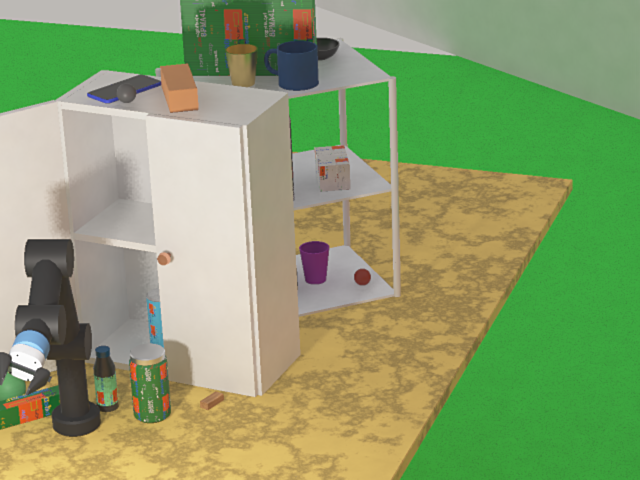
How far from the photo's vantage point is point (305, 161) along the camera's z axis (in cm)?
452.6

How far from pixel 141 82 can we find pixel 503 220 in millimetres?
1166

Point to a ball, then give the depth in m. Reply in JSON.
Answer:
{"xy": [126, 93], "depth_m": 3.939}

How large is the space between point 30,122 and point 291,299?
0.662 meters

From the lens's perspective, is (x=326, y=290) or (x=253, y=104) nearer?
(x=253, y=104)

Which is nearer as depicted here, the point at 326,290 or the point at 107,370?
the point at 107,370

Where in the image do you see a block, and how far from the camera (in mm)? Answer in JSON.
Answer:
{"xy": [179, 88], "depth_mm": 3893}

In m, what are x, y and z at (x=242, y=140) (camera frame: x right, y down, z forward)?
(-0.151, -0.194, 3.836)

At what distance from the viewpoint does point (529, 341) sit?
6.098m

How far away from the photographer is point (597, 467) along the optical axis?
540.8 centimetres

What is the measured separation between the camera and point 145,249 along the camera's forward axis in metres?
4.047

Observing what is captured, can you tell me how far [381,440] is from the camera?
388.9 cm

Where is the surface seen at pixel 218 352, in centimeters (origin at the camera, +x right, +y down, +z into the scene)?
(-21.0, 23.2, 405.6)

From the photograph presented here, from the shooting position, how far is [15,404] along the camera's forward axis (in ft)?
13.084

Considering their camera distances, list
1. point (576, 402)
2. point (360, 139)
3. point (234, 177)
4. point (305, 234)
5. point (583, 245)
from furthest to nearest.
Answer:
point (360, 139) → point (583, 245) → point (576, 402) → point (305, 234) → point (234, 177)

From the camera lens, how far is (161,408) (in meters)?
3.973

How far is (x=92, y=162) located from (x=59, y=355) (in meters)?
0.468

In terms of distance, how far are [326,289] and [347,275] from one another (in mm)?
86

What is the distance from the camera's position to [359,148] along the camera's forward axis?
7605 millimetres
